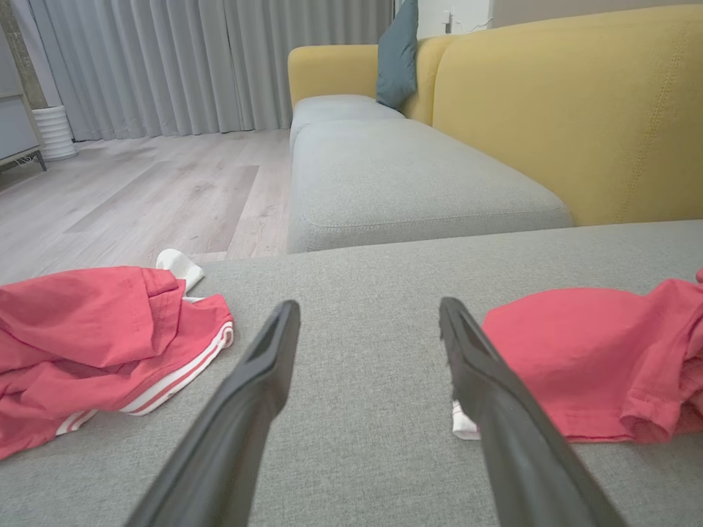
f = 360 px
Question: Tell me the distance between the camera and pixel (x=585, y=211). Round it.
Answer: The camera sees pixel (x=585, y=211) at a depth of 0.71 m.

Question: Guess how far pixel (x=216, y=17) is from the lens. Round it.
Answer: Looking through the camera, pixel (x=216, y=17) is about 3.15 m away.

Question: What's nearer the camera in this picture, pixel (x=337, y=490) or pixel (x=523, y=141)?
Answer: Between pixel (x=337, y=490) and pixel (x=523, y=141), the one more in the foreground is pixel (x=337, y=490).

Question: Determine the distance from pixel (x=210, y=51) to pixel (x=497, y=176). Round it.
Answer: A straight line from pixel (x=210, y=51) to pixel (x=497, y=176) would be 3.39 m long.

Question: Depth check: which is nearer the camera, pixel (x=210, y=51) or pixel (x=497, y=176)?
Answer: Pixel (x=210, y=51) and pixel (x=497, y=176) differ in depth, and the closer of them is pixel (x=497, y=176).

Question: I need the actual distance from pixel (x=216, y=17) to pixel (x=585, y=211), not the on-screen one. Round it.
Answer: From pixel (x=216, y=17) to pixel (x=585, y=211) it is 3.57 m.

Question: How far off is pixel (x=162, y=238) from pixel (x=337, y=490)? Round it.
Answer: Pixel (x=337, y=490) and pixel (x=162, y=238) are 1.45 m apart.

Question: What distance separates pixel (x=162, y=238) from the camera? Round it.
Answer: From the viewpoint of this photo, pixel (x=162, y=238) is 1.43 m away.

